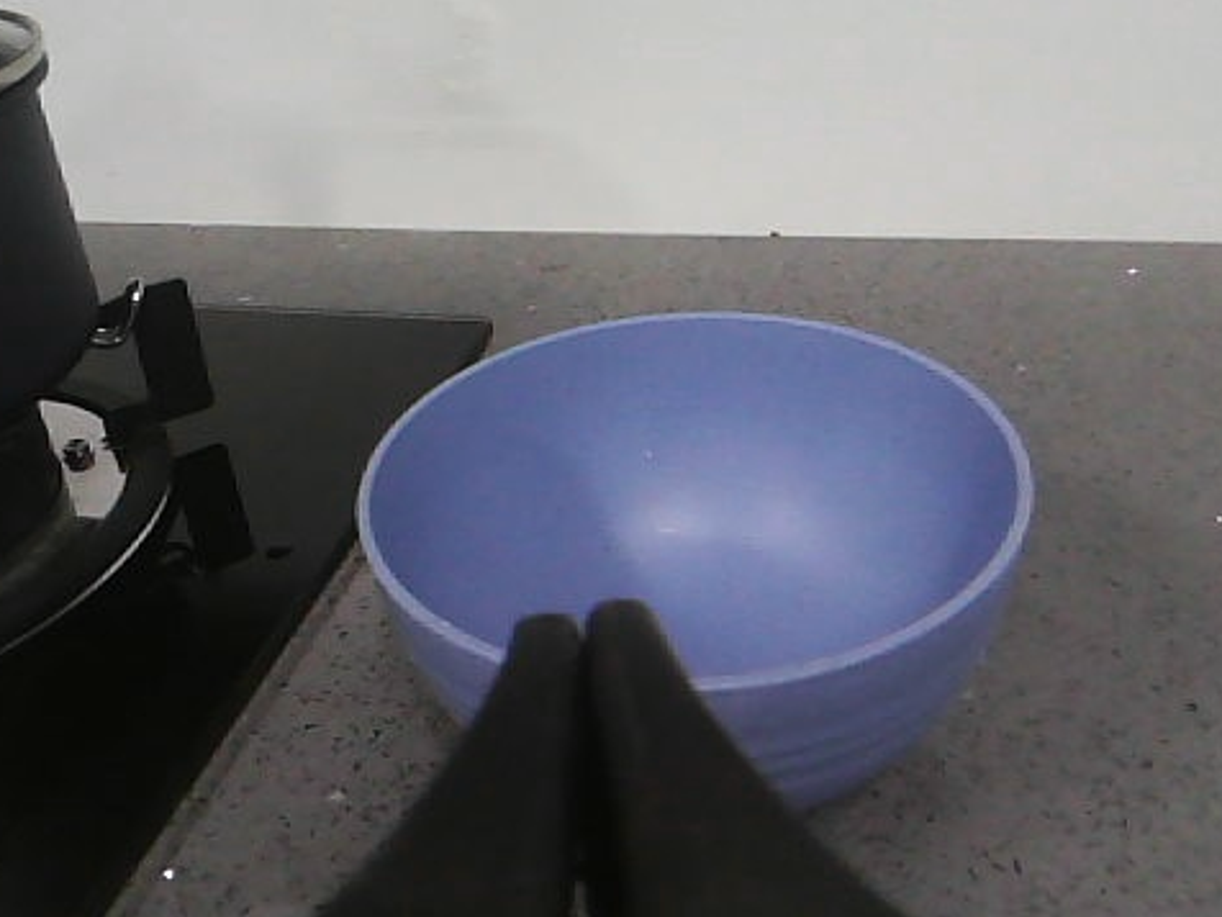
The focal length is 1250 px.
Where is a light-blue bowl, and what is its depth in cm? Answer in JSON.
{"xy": [699, 517], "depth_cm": 34.6}
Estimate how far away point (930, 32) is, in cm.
52.4
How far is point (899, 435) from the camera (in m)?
0.32
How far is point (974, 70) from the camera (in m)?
0.53
